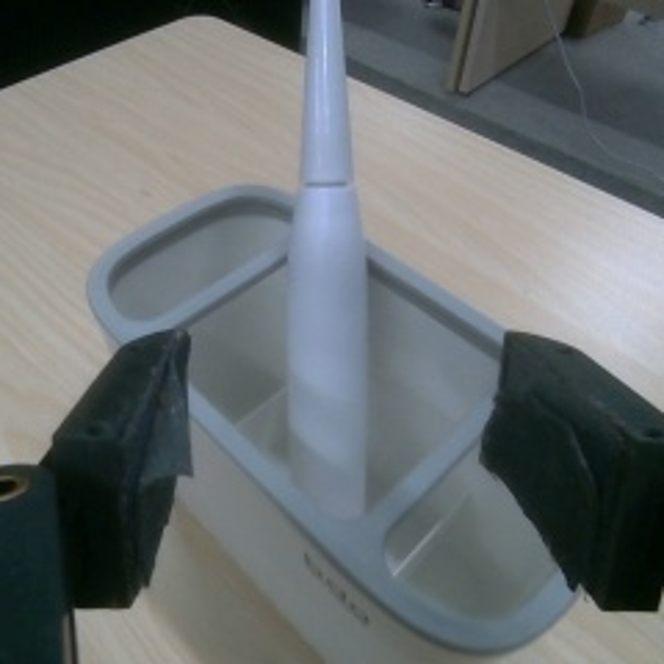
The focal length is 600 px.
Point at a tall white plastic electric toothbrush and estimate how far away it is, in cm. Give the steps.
Position in the image: (325, 255)
Opposite edges: (289, 258), (363, 258)
Size in pixels = 363 − 289 = 74 px
Actual size ≈ 2.2 cm
Depth = focal length × actual size ÷ size in pixels = 600 × 2.2 ÷ 74 = 17.8 cm
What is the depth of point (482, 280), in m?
0.331
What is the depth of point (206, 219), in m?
0.197
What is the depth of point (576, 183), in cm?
38.6
